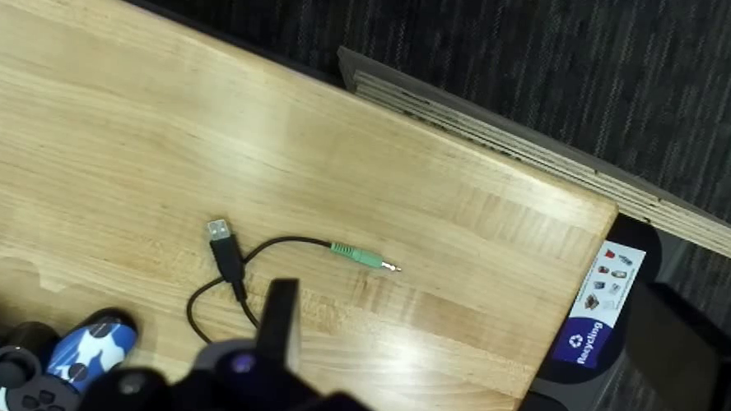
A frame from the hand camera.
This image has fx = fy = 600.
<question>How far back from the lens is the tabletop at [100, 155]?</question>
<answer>0.374 m.</answer>
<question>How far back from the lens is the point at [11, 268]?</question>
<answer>0.384 m.</answer>
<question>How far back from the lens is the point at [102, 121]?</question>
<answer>0.369 m.</answer>
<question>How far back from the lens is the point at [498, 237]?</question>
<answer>0.407 m.</answer>
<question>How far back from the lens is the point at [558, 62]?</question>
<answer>1.373 m.</answer>
